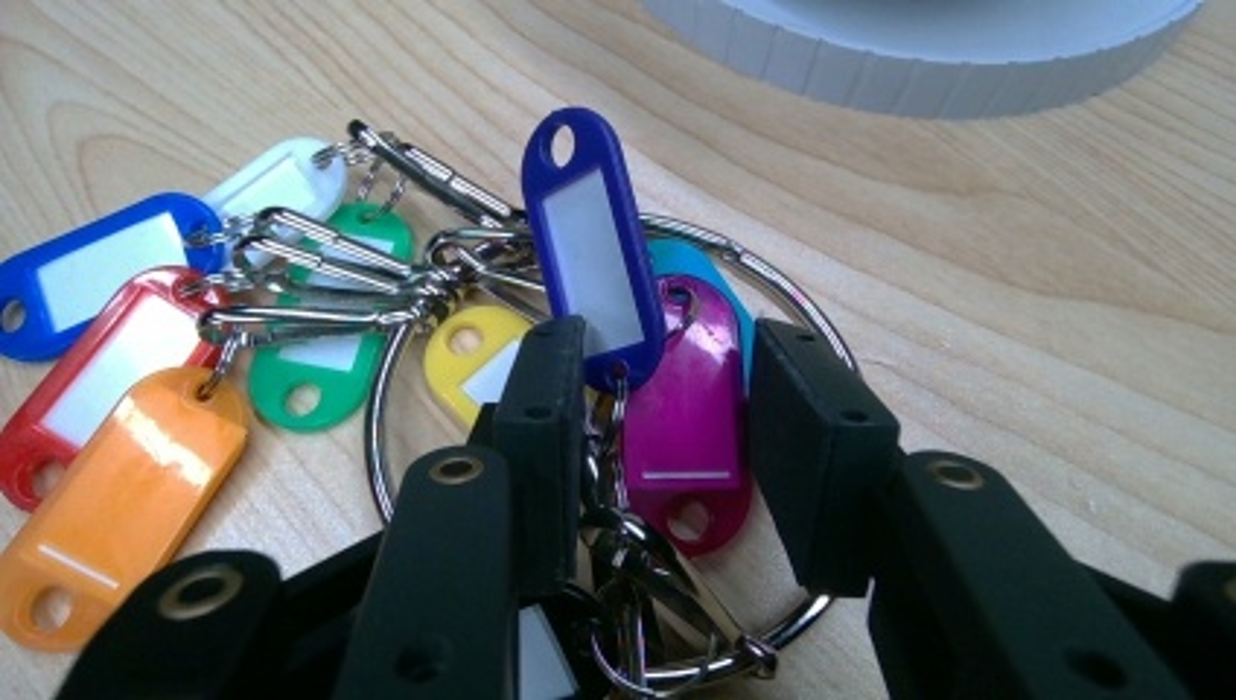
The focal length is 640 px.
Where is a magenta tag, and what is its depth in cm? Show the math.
Pixel: (683, 471)
Edges: (687, 278), (687, 555)
Size in pixels = 555 - 278 = 277 px
Real size ≈ 4.5 cm
Distance = focal length * real size / size in pixels = 640 * 4.5 / 277 = 10.4 cm
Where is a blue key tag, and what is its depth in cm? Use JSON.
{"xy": [578, 188], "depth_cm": 9.2}
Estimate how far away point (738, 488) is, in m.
0.104
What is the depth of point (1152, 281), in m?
0.127
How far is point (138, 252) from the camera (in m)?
0.118
